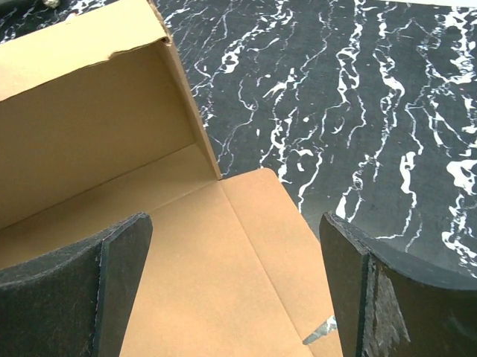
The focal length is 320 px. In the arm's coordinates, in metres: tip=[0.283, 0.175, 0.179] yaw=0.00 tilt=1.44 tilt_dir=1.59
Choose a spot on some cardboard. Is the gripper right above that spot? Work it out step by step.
Cardboard: at (71, 134)
Spot straight below the gripper: (264, 298)
Gap right in the image ≈ -0.155 m
Gap up in the image ≈ 0.120 m
Image right, in the arm's axes = (cos(yaw), sin(yaw)) = (cos(0.00), sin(0.00)) = (1.000, 0.000)
Image up, in the arm's axes = (-sin(yaw), cos(yaw)) = (0.000, 1.000)
Move = gap right × image right + gap up × image up = -0.155 × (1.000, 0.000) + 0.120 × (0.000, 1.000) = (-0.155, 0.120) m
New position = tip + move = (0.283, 0.175) + (-0.155, 0.120) = (0.128, 0.295) m
Length of the move = √((-0.155)² + 0.120²) = 0.196 m
Lined up (within 0.02 m)? 0.196 ≥ 0.02, so no
